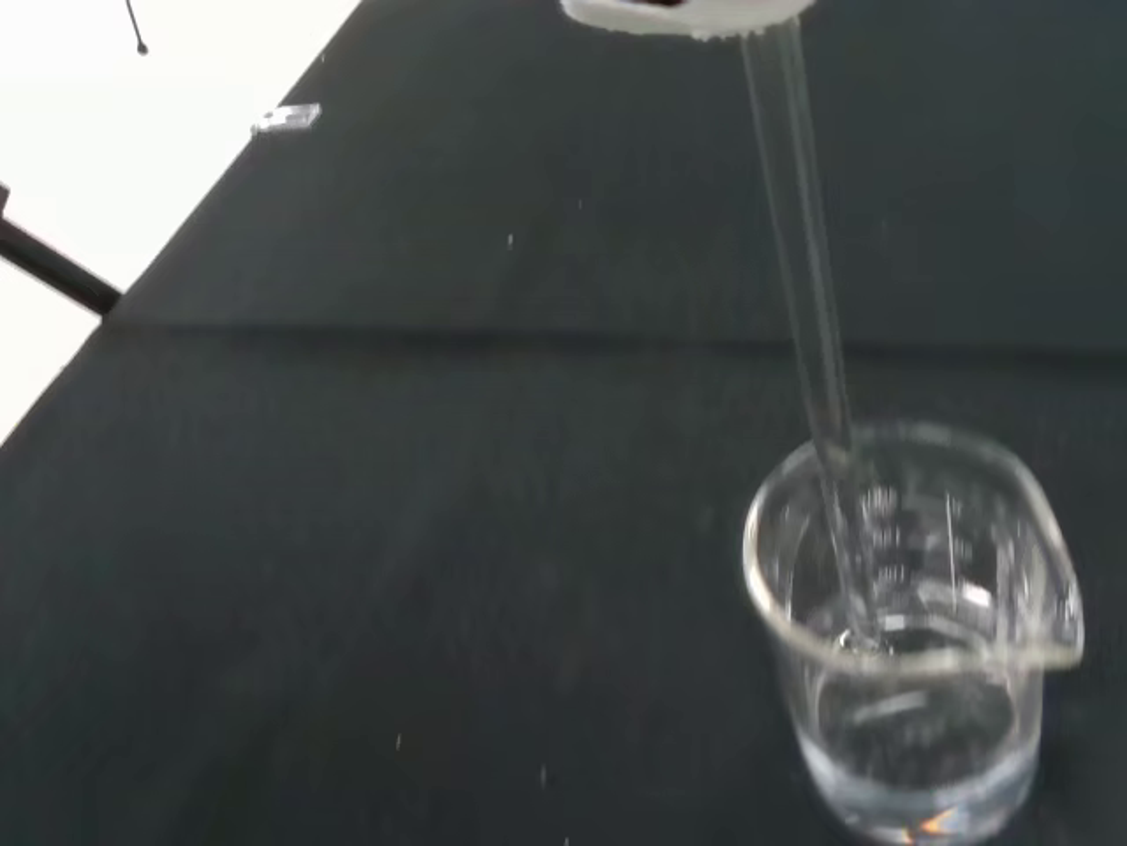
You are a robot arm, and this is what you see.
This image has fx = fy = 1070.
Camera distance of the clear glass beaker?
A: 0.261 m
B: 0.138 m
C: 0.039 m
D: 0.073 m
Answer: A: 0.261 m
